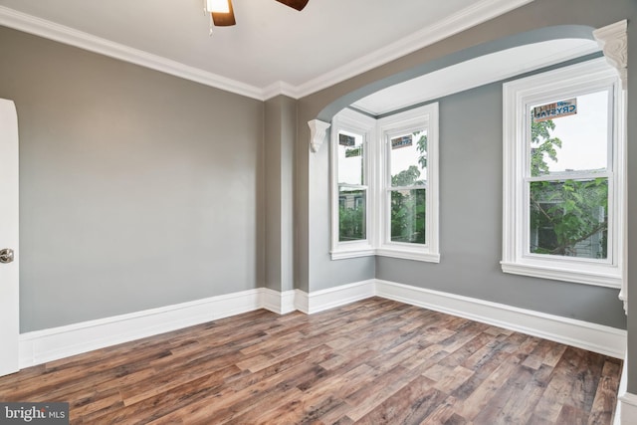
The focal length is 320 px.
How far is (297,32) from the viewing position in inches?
105

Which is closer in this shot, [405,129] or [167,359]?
[167,359]

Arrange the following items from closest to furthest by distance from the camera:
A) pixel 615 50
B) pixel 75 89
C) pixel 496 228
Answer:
pixel 615 50 < pixel 75 89 < pixel 496 228

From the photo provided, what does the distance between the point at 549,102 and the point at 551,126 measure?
0.25 metres

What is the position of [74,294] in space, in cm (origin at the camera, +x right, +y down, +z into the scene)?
(-211, 70, 274)

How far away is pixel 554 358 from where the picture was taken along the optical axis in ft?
8.71

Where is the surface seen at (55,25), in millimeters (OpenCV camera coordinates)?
(-2116, -1504, 2551)

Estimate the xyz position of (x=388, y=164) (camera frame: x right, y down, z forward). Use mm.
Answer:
(1023, -696, 4625)

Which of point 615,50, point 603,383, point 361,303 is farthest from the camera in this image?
point 361,303

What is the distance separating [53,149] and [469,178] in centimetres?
409

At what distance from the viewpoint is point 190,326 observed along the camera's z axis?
11.0 ft

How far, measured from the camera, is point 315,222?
3.93 m

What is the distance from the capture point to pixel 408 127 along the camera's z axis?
434 centimetres

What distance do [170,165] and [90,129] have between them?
0.72m

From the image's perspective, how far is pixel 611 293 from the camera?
9.00ft

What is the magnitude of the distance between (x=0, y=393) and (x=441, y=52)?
159 inches

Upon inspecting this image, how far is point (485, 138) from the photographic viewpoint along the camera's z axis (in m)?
3.55

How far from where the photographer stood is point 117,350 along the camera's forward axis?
2.79 m

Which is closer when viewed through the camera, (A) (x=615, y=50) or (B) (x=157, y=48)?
(A) (x=615, y=50)

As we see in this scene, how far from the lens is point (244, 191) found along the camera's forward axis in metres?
3.85

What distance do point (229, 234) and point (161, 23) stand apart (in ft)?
7.01

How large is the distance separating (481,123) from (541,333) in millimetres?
2264

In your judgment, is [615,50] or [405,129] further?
[405,129]
